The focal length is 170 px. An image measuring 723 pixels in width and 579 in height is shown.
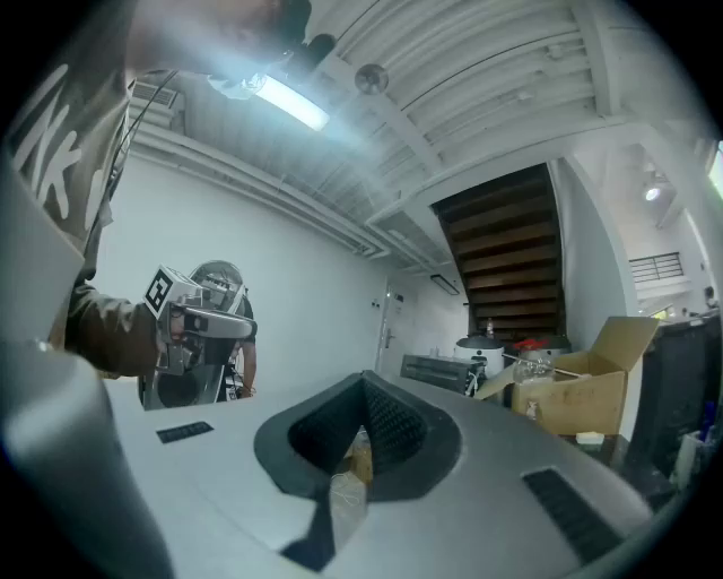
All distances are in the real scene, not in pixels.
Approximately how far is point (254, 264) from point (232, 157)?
1150 mm

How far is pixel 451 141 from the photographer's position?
1154 mm

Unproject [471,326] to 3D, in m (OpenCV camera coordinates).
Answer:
(1.817, 0.631, 2.549)

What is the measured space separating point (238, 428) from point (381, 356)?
2307 millimetres

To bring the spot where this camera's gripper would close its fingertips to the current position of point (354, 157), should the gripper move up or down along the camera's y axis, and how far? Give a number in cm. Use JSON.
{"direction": "up", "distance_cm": 138.1}

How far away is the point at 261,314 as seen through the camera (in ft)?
5.677

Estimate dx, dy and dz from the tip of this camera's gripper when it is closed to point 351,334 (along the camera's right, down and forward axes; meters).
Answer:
(-0.163, 0.639, 2.433)

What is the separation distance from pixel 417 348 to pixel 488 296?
76.56 inches

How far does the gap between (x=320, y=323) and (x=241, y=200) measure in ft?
6.033

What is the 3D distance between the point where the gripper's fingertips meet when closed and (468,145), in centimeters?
193.1

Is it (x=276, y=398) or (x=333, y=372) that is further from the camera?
(x=333, y=372)

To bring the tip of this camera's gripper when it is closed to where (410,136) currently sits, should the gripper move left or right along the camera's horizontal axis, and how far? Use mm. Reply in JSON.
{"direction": "right", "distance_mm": 389}

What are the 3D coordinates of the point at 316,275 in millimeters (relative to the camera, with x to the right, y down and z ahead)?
(-623, -179, 2253)

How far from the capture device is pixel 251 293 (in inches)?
66.16

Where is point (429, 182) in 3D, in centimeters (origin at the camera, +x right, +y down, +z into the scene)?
(63.2, -100.4, 140.8)

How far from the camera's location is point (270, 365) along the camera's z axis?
67.46 inches

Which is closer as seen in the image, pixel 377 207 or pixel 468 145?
pixel 468 145

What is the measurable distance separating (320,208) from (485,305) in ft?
8.871

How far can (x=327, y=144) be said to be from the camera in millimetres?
1351

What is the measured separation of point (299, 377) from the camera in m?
1.921

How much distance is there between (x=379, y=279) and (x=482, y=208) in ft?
6.432

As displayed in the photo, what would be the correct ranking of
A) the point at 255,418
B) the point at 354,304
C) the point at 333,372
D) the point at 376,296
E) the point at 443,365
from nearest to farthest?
the point at 443,365 → the point at 255,418 → the point at 333,372 → the point at 354,304 → the point at 376,296

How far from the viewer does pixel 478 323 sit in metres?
2.475

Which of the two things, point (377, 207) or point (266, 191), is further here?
point (377, 207)

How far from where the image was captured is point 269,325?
5.820 feet

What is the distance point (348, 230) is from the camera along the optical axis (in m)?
2.229

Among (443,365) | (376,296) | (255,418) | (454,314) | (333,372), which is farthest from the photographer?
(454,314)
